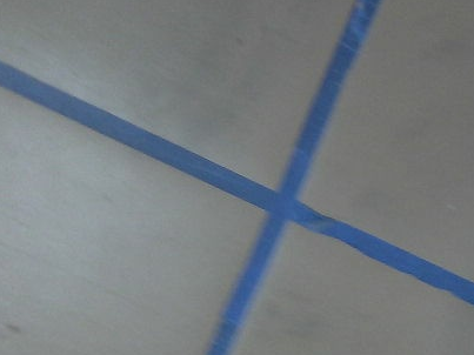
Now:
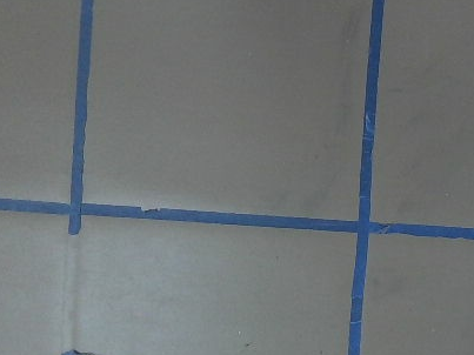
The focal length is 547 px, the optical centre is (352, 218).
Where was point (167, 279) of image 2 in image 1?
[37, 229]
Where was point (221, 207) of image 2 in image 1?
[161, 130]
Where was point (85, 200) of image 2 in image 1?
out of view
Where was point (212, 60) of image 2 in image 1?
out of view
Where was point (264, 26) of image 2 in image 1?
out of view
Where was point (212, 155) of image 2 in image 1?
[167, 29]
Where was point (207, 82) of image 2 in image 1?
out of view
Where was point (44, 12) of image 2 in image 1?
out of view
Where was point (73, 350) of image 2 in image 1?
out of view
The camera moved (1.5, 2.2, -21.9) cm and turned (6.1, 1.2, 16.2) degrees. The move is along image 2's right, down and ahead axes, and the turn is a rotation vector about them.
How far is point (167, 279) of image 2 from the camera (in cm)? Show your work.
Same point in image 1: (37, 229)
Lens distortion: small
Without the rotation = (37, 229) rotated by (-6.1, -1.2, -16.2) degrees = (41, 379)
Shift in x = 41 - 167 = -126 px
Pixels from centre = 41 - 352 = -311 px
Depth = (focal length · move right - pixels from centre · move ahead) / shift = (547 · 1.5 - (-311) · (-21.9)) / (-126) = (820.5 - 6810.9) / (-126) = -5990.4 / (-126) = 47.5 cm
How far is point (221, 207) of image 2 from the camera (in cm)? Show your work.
Same point in image 1: (161, 130)
Lens distortion: small
Without the rotation = (161, 130) rotated by (-6.1, -1.2, -16.2) degrees = (141, 246)
Shift in x = 141 - 221 = -80 px
Pixels from centre = 141 - 352 = -211 px
Depth = (focal length · move right - pixels from centre · move ahead) / shift = (547 · 1.5 - (-211) · (-21.9)) / (-80) = (820.5 - 4620.9) / (-80) = -3800.4 / (-80) = 47.5 cm
